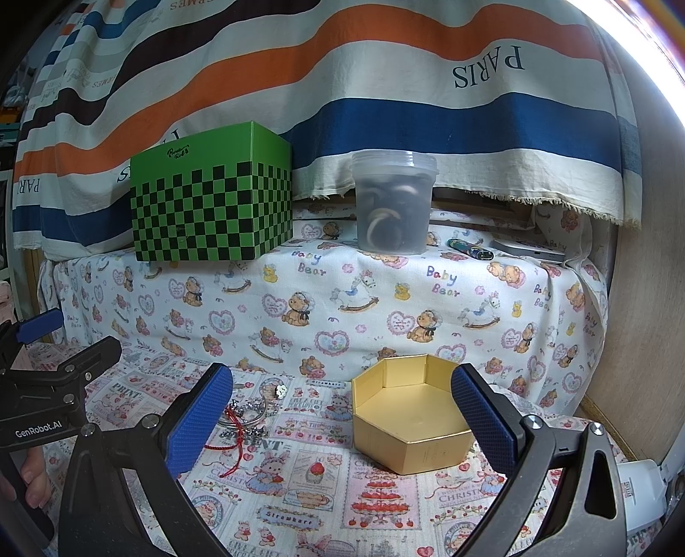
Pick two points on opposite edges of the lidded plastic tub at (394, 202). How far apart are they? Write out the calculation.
Physical span: about 7.7 cm
Edge pixels: (355, 200), (431, 204)
Apparent span = sqrt((431 - 355)^2 + (204 - 200)^2) = 76 px
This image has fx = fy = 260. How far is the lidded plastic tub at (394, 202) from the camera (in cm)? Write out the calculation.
Distance from the camera = focal length * physical span / apparent span = 260 * 7.7 / 76 = 26.3 cm
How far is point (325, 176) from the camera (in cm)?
26.8
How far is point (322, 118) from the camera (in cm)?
24.9
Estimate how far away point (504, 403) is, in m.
0.070
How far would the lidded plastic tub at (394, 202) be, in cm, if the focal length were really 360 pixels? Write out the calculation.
Distance from the camera = focal length * physical span / apparent span = 360 * 7.7 / 76 = 36.5 cm
